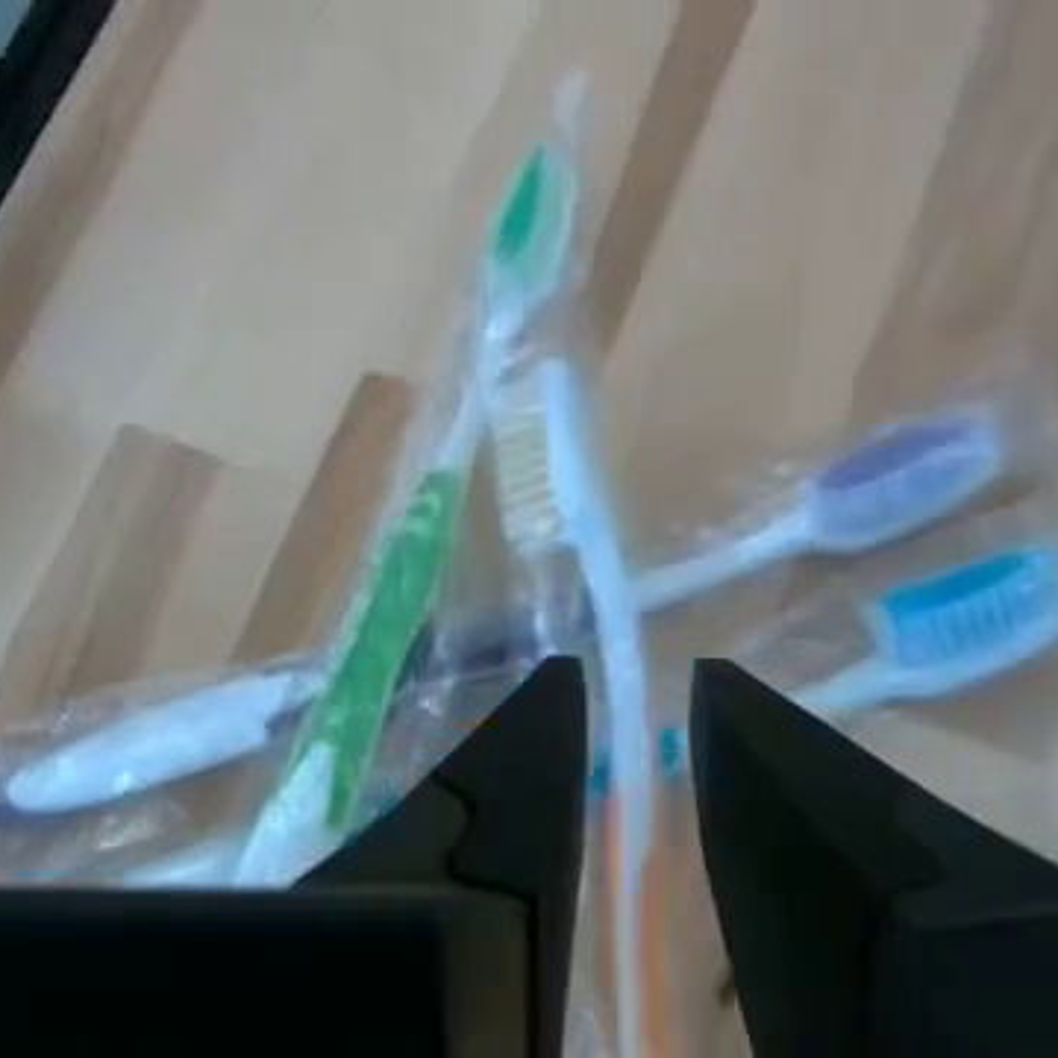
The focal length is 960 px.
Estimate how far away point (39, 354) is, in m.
0.20
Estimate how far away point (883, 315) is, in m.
0.17
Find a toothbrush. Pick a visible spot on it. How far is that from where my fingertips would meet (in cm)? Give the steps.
Where the fingertips would meet: at (641, 694), depth ≈ 10.9 cm
Toothbrush: at (930, 459), depth ≈ 14.8 cm
Ahead = object depth - fingertip depth = 14.8 - 10.9 = 3.9 cm
Right of the fingertips ≈ 4.9 cm
Down from the fingertips ≈ -3.0 cm
Distance = sqrt(ahead^2 + right^2 + down^2) = sqrt(3.9^2 + 4.9^2 + (-3.0)^2) = 6.9 cm
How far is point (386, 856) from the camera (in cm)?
6.2
